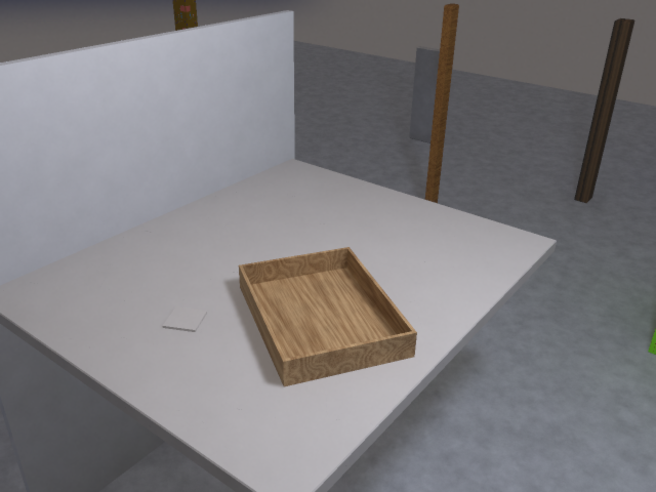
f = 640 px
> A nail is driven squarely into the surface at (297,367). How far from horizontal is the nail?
around 0°
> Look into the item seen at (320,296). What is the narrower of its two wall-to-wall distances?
around 0.220 m
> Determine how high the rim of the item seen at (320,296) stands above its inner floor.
around 0.045 m
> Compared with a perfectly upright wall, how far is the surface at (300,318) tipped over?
around 90°
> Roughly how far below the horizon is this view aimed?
around 29°
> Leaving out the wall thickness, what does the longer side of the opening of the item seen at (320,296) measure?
around 0.295 m
